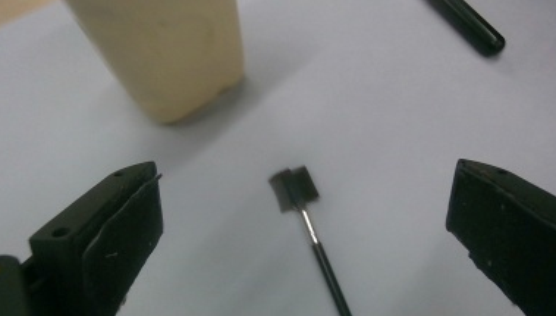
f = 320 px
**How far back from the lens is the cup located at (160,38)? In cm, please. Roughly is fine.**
16 cm

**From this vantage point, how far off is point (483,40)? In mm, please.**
241 mm

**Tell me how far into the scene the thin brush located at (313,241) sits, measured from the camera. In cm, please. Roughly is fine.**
18 cm

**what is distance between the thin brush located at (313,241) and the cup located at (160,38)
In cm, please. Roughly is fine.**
14 cm

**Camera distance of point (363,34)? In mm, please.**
260 mm

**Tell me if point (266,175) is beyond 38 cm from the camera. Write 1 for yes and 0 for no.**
0

